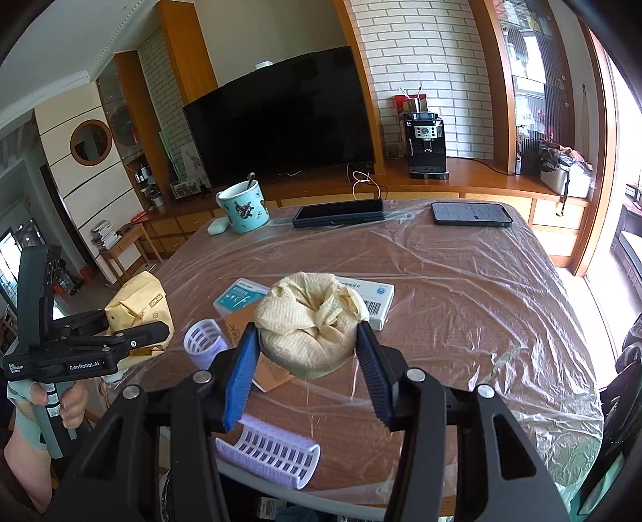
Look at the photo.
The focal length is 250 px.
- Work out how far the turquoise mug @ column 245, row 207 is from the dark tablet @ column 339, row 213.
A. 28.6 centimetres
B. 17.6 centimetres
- B.
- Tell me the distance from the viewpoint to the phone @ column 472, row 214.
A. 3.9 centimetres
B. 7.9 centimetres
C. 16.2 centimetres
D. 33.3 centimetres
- D.
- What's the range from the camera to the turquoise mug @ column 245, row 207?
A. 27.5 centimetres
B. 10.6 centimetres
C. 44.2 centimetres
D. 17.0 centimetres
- C.
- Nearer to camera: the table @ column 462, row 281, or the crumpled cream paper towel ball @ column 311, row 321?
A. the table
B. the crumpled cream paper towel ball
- B.
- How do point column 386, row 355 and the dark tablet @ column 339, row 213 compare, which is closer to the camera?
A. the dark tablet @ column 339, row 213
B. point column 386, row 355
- B.
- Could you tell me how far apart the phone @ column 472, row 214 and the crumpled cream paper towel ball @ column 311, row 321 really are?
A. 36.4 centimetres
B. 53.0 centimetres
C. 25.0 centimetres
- A.
